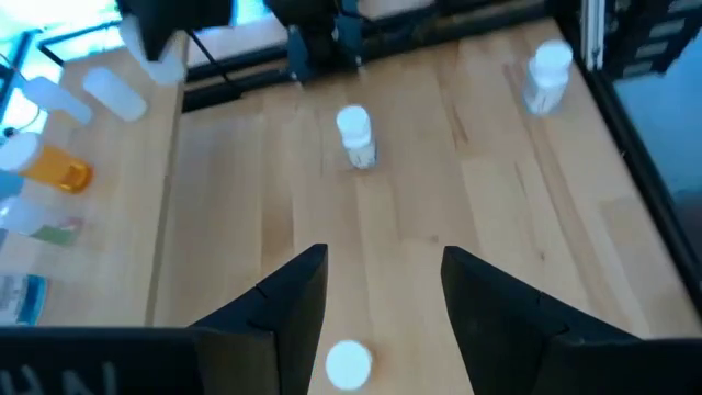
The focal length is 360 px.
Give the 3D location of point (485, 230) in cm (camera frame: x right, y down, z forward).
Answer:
(15.9, 3.7, 43.1)

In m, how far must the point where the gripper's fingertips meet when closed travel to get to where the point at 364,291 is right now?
0.338

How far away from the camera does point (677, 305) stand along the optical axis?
0.361m

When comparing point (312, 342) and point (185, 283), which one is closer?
point (312, 342)

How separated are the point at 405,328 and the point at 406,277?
59 mm

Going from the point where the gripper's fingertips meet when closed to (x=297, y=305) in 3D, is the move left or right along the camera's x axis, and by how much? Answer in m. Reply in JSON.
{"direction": "left", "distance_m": 0.021}

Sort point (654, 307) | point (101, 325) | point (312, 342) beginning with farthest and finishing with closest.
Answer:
point (654, 307) → point (101, 325) → point (312, 342)

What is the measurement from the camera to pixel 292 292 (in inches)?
2.88

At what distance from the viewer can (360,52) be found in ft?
1.825

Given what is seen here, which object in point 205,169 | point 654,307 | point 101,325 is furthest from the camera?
point 205,169

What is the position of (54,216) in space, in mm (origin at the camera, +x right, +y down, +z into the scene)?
(-306, 16, 358)

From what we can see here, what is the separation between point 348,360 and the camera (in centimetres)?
34.6

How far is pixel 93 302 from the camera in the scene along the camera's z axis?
33.9 cm

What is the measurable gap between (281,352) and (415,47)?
581 mm

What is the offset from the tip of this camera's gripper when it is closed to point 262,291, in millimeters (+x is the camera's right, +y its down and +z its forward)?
(-29, 0, -36)

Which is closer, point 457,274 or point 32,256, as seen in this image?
point 457,274

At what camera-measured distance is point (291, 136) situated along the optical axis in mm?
552

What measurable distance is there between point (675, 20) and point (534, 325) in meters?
0.743

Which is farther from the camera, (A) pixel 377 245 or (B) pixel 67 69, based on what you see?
(B) pixel 67 69

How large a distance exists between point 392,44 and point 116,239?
1.519ft

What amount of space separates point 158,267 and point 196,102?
14.33 inches

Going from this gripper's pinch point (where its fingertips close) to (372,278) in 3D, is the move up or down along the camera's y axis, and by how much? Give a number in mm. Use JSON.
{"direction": "down", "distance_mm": 76}

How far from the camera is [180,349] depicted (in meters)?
0.036

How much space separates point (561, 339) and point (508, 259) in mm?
391

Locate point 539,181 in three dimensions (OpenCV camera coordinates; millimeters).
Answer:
(231, -24, 441)

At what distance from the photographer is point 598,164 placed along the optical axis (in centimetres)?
43.5

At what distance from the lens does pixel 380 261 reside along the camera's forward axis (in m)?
0.445
